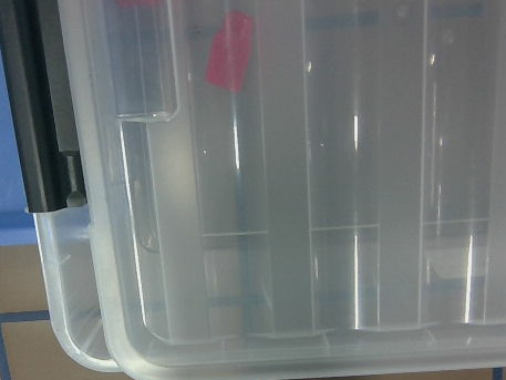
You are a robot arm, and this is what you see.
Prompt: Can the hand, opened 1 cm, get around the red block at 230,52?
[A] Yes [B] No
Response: B

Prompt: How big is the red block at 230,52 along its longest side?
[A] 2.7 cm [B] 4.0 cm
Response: B

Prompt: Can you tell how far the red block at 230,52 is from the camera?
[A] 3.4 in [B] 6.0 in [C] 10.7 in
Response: C

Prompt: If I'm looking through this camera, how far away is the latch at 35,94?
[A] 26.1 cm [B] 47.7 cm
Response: A

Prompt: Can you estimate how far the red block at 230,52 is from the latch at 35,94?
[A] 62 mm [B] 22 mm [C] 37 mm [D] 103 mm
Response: D

